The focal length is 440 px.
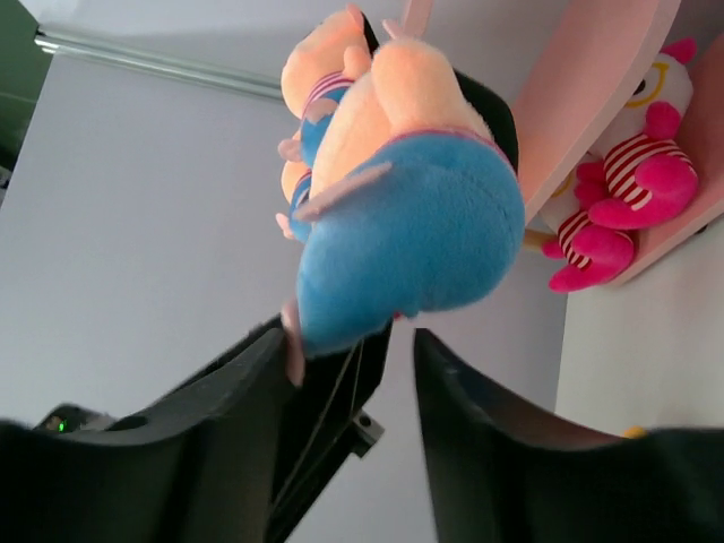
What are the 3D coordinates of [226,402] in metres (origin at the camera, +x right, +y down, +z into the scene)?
(-0.026, 0.024, 0.084)

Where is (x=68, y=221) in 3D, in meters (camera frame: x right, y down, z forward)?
(-0.473, -0.087, 0.707)

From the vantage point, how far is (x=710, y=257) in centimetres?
44.6

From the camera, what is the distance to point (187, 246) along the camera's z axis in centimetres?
72.1

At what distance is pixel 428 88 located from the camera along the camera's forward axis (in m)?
0.134

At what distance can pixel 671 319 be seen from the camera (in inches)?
18.92

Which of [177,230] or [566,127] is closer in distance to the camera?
[566,127]

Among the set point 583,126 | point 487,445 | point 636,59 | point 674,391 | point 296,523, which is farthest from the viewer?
point 674,391

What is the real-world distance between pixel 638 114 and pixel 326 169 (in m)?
0.424

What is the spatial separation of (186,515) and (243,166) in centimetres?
74.4

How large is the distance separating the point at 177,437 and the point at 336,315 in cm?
7.2

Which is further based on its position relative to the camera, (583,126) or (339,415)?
(583,126)

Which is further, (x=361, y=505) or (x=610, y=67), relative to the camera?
(x=361, y=505)

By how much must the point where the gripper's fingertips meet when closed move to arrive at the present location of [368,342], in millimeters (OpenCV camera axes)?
(6, 9, 41)

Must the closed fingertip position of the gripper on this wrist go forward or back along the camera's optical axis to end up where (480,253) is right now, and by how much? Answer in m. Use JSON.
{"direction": "back", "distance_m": 0.029}

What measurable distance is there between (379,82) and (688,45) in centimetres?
49.6

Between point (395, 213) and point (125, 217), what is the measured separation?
724 millimetres

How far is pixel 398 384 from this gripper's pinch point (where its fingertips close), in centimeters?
59.9

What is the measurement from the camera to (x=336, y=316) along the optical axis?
0.431 ft

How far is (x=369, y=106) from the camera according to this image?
167 mm

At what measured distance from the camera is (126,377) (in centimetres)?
68.1

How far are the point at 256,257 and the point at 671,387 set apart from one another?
0.586m

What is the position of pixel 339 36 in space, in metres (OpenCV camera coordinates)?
(-0.021, -0.223, 0.411)

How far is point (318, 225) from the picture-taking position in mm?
127

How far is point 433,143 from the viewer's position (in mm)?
122

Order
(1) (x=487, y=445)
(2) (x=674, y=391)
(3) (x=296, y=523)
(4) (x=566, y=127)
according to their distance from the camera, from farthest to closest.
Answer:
(2) (x=674, y=391) → (4) (x=566, y=127) → (3) (x=296, y=523) → (1) (x=487, y=445)

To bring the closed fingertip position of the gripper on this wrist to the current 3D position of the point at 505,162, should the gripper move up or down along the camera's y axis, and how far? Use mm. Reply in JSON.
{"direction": "up", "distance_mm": 52}
